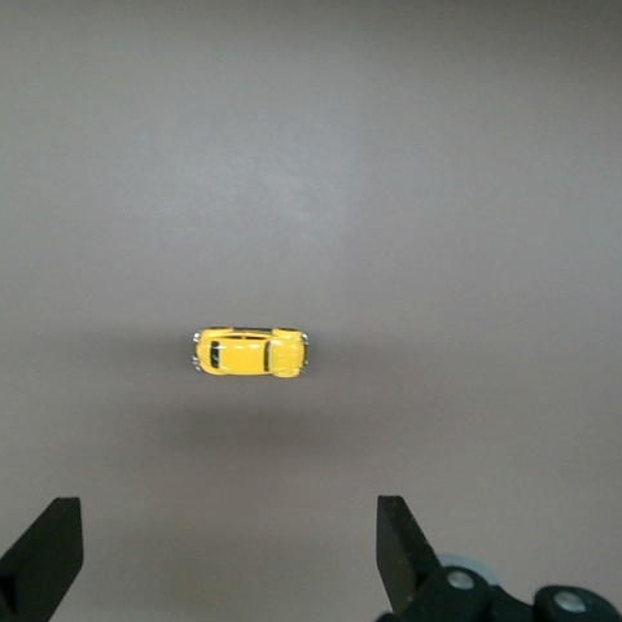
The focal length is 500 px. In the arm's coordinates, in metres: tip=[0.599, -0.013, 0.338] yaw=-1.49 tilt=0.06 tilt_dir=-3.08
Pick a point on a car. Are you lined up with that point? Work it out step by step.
Car: pixel (249, 350)
Going straight down, the gripper lands at: (251, 336)
Gap right in the picture ≈ -0.002 m
Gap up in the picture ≈ -0.012 m
Picture right, in the arm's axes = (cos(yaw), sin(yaw)) = (cos(-1.49), sin(-1.49)) = (0.081, -0.997)
Picture up, in the arm's axes = (-sin(yaw), cos(yaw)) = (0.997, 0.081)
Move = gap right * picture right + gap up * picture up = -0.002 * (0.081, -0.997) + (-0.012) * (0.997, 0.081) = (-0.012, 0.001) m
Goal = tip + move = (0.599, -0.013) + (-0.012, 0.001) = (0.587, -0.012) m
Length of the move = sqrt((-0.012)^2 + 0.001^2) = 0.012 m
Lined up (within 0.02 m)? 0.012 < 0.02, so yes
